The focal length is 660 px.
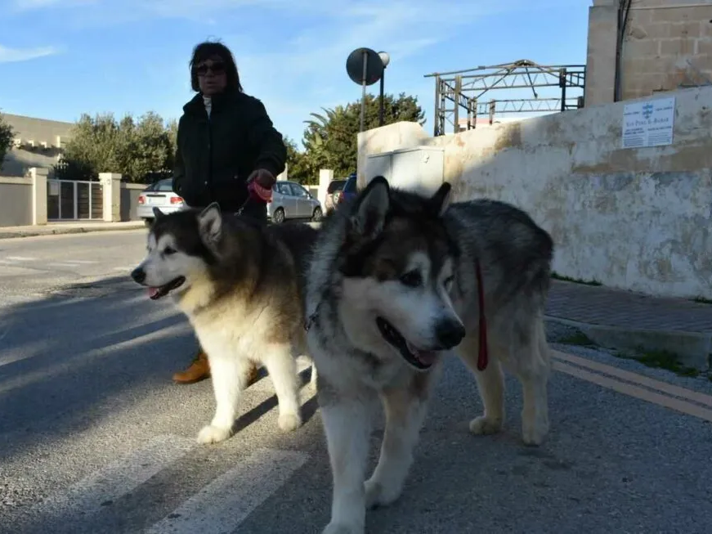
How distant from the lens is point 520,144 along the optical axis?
10.7 metres

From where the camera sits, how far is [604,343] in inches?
253

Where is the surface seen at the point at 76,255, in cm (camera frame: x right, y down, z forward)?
(-600, -25, 1430)

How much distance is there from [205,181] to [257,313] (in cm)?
139

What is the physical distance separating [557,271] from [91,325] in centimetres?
674

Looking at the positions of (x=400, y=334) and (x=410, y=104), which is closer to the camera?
(x=400, y=334)

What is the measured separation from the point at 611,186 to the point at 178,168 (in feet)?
20.7

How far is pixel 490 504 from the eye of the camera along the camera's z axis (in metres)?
3.00

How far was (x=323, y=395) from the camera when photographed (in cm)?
282

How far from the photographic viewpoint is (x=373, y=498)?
9.55ft

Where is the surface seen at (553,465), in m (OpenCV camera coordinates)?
(1.03, 1.04, 3.45)

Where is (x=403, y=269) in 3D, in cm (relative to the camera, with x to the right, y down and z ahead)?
(19, 1, 259)

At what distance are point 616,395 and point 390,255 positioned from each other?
2.89m

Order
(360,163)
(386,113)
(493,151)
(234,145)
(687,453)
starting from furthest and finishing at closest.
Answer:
(386,113)
(360,163)
(493,151)
(234,145)
(687,453)

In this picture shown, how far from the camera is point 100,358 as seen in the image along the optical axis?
5.55 metres

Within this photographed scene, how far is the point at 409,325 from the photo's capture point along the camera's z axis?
2.55m

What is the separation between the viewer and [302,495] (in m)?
3.05

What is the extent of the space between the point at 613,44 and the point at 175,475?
481 inches

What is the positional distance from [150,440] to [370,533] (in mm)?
1620

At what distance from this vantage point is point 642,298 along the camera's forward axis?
8.33m

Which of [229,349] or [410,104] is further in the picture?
[410,104]

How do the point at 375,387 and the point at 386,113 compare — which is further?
the point at 386,113

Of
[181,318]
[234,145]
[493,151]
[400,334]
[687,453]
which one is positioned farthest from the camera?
[493,151]
